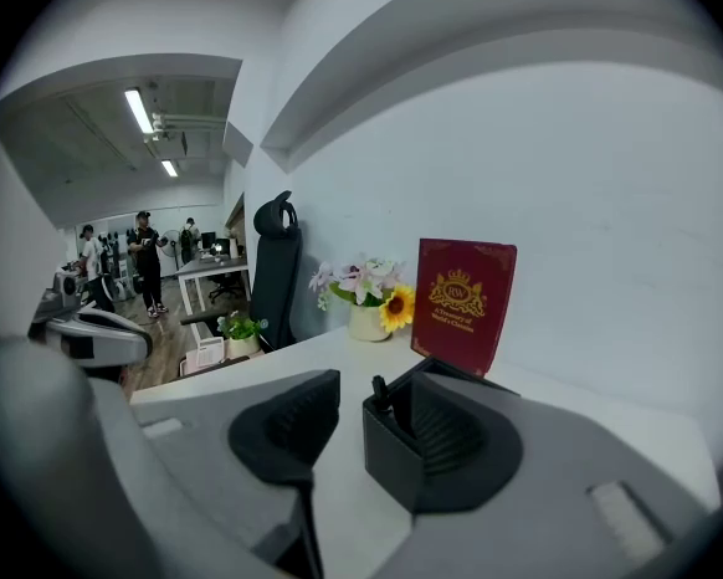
range to the point at 437,260 (cm) = 28.8
range the point at 317,343 to the point at 302,178 (cm) = 75.4
lens-to-point at 389,286 distance (cm) = 36.0
the point at 231,281 farther than the point at 389,409 by (cm) = 271.8
the point at 317,343 camera distance (cm) = 40.4
the point at 522,157 compared to the point at 302,178, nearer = point at 522,157
